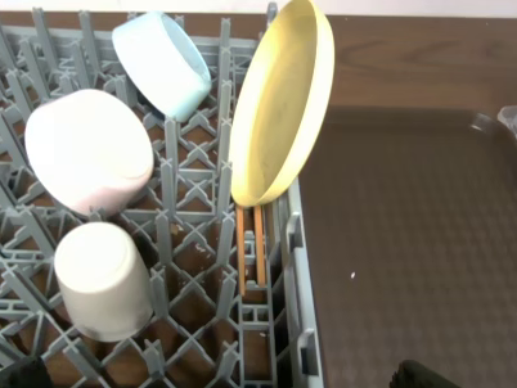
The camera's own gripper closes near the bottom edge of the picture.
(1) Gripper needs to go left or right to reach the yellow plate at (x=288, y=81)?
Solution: right
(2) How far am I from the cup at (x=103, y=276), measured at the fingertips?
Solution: roughly 21.0 cm
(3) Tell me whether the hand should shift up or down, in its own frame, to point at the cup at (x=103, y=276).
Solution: down
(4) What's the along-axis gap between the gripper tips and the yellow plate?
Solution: roughly 34.8 cm
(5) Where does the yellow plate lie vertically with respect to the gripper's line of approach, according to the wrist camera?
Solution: up by 2.6 cm
